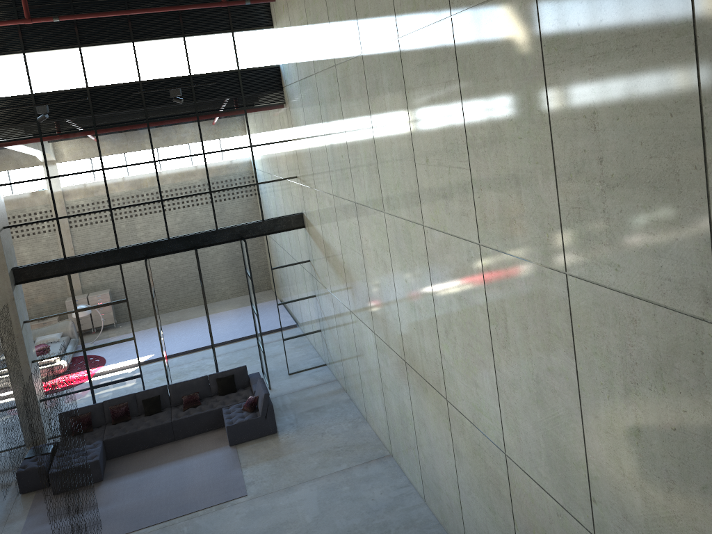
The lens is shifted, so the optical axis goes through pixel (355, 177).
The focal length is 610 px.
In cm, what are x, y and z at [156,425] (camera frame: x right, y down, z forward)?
(-399, 497, 1223)

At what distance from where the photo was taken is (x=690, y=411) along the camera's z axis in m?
3.84

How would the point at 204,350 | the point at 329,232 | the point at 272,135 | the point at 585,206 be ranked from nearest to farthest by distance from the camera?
the point at 585,206 → the point at 329,232 → the point at 272,135 → the point at 204,350

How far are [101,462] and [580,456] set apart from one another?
9.65 meters

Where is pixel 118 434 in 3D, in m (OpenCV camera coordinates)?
(-4.70, 5.08, 12.08)

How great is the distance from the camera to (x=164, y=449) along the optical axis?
476 inches

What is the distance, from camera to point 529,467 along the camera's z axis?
236 inches

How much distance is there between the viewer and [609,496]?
482 cm

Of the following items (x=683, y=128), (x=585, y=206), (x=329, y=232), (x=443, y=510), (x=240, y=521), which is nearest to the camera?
(x=683, y=128)

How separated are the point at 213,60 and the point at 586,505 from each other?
11.4m

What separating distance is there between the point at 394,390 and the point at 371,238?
2.52 meters

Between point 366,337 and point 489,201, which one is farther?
point 366,337

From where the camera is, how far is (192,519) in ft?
32.1

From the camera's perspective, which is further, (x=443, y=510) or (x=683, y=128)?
(x=443, y=510)

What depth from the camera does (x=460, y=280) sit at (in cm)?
677

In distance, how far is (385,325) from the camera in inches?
384

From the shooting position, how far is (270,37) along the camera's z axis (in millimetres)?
14152

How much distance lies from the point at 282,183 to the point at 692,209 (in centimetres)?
1150

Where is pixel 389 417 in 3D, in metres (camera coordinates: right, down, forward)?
(0.57, 4.12, 10.48)

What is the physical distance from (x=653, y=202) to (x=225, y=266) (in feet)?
64.2

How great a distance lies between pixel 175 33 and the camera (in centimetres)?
1352

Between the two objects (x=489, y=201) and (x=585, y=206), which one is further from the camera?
(x=489, y=201)

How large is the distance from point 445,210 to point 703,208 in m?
3.50
